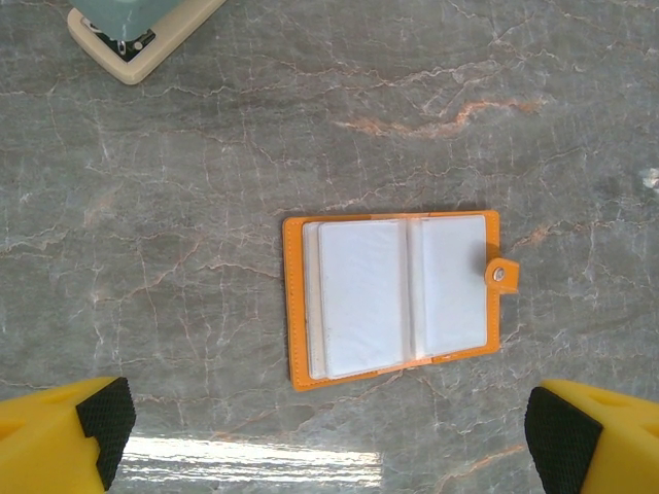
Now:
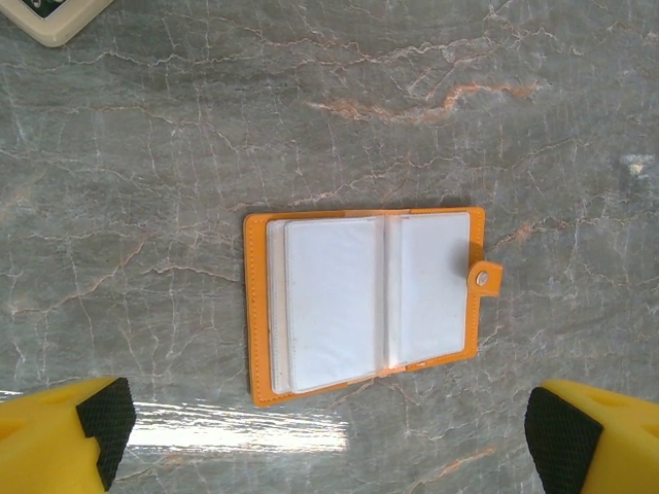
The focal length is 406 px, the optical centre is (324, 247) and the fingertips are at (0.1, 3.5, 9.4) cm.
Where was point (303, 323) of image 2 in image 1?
[336, 314]
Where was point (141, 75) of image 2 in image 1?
[198, 104]
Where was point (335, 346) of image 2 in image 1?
[365, 336]
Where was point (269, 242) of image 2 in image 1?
[305, 242]
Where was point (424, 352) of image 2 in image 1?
[449, 346]
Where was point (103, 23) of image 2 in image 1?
[169, 64]
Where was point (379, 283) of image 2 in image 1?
[404, 280]
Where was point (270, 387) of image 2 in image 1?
[308, 373]
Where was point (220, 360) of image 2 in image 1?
[263, 348]
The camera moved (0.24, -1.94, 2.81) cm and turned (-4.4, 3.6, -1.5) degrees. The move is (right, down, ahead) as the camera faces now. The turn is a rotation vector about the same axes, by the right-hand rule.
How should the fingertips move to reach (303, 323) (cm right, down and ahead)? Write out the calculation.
Match in image 1: (336, 314)
Lens distortion: small
Corrected for the turn = (336, 314) rotated by (4.4, -3.6, 1.5) degrees = (309, 282)
Disparity in y = 282 − 323 = -41 px
Pixels from centre = 282 − 247 = 35 px
Depth = (focal length × move down − pixels from centre × move ahead) ÷ disparity = (406 × (-1.94) − 35 × 2.81) ÷ (-41) = (-787.64 − 98.35) ÷ (-41) = -885.99 ÷ (-41) = 21.6 cm
Right of the camera = (x − centre x) × depth ÷ focal length = (303 − 324) × 21.6 ÷ 406 = -1.1 cm
Down from the camera = (y − centre y) × depth ÷ focal length = (323 − 247) × 21.6 ÷ 406 = 4.0 cm
Offset = (right, down, depth) − fingertips = (-1.1, 4.0, 21.6) − (0.1, 3.5, 9.4) = (-1.2, 0.5, 12.2) cm
If I closed now, would that point be between the fingertips? no
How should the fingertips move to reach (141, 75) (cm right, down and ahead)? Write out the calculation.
Match in image 1: (198, 104)
Lens distortion: small
Corrected for the turn = (198, 104) rotated by (4.4, -3.6, 1.5) degrees = (169, 60)
Disparity in x = 169 − 141 = 28 px
Pixels from centre = 169 − 324 = -155 px
Depth = (focal length × move right − pixels from centre × move ahead) ÷ disparity = (406 × 0.24 − (-155) × 2.81) ÷ 28 = (97.44 − (-435.55)) ÷ 28 = 532.99 ÷ 28 = 19.0 cm
Right of the camera ≈ -8.7 cm
Down from the camera ≈ -8.2 cm
Offset = (right, down, depth) − fingertips = (-8.7, -8.2, 19.0) − (0.1, 3.5, 9.4) = (-8.8, -11.7, 9.6) cm
If I closed now, would that point be between the fingertips? no
